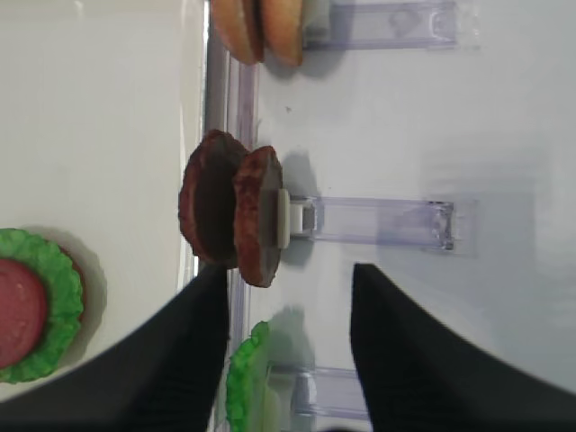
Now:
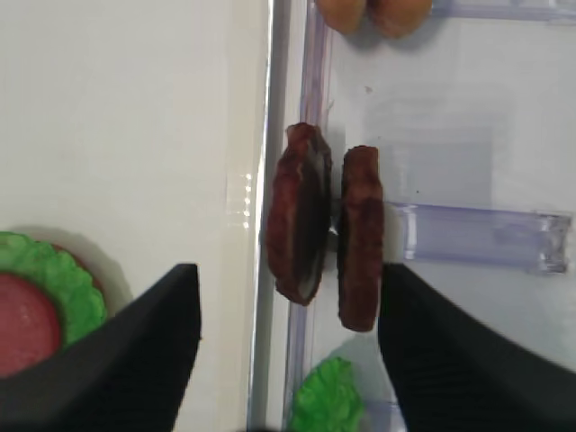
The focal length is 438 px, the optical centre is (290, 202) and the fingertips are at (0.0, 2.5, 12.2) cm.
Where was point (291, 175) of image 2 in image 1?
[195, 163]
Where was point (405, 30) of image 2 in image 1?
[290, 59]
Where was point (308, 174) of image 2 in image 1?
[218, 166]
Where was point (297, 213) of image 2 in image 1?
[196, 189]
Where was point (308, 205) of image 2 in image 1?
[215, 188]
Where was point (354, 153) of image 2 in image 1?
[255, 150]
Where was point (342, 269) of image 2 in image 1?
[232, 231]
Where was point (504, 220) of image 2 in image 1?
[398, 207]
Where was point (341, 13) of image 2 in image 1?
[238, 50]
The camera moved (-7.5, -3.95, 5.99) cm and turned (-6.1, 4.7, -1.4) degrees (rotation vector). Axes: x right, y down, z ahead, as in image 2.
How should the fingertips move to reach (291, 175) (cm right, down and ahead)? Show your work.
In image 1: (195, 163)
Lens distortion: small
Without the rotation = (195, 163) rotated by (6.1, -4.7, 1.4) degrees = (156, 111)
Disparity in x = 156 - 291 = -135 px
Pixels from centre = 156 - 290 = -134 px
Depth = (focal length * move right - pixels from centre * move ahead) / disparity = (438 * (-7.5) - (-134) * 5.99) / (-135) = (-3285 - (-802.66)) / (-135) = -2482.34 / (-135) = 18.4 cm
Right of the camera = (x - centre x) * depth / focal length = (291 - 290) * 18.4 / 438 = 0.0 cm
Down from the camera = (y - centre y) * depth / focal length = (175 - 202) * 18.4 / 438 = -1.1 cm
Offset = (right, down, depth) - fingertips = (0.0, -1.1, 18.4) - (0.0, 2.5, 12.2) = (0.0, -3.6, 6.2) cm
If I closed now, would that point be between the fingertips? no
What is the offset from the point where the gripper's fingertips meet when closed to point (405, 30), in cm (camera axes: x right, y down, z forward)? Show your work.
In image 1: (290, 59)
Lens distortion: small
Without the rotation = (290, 59) rotated by (6.1, -4.7, 1.4) degrees = (257, 4)
Disparity in x = 257 - 405 = -148 px
Pixels from centre = 257 - 290 = -33 px
Depth = (focal length * move right - pixels from centre * move ahead) / disparity = (438 * (-7.5) - (-33) * 5.99) / (-148) = (-3285 - (-197.67)) / (-148) = -3087.33 / (-148) = 20.9 cm
Right of the camera = (x - centre x) * depth / focal length = (405 - 290) * 20.9 / 438 = 5.5 cm
Down from the camera = (y - centre y) * depth / focal length = (30 - 202) * 20.9 / 438 = -8.2 cm
Offset = (right, down, depth) - fingertips = (5.5, -8.2, 20.9) - (0.0, 2.5, 12.2) = (5.5, -10.7, 8.7) cm
If I closed now, would that point be between the fingertips? no
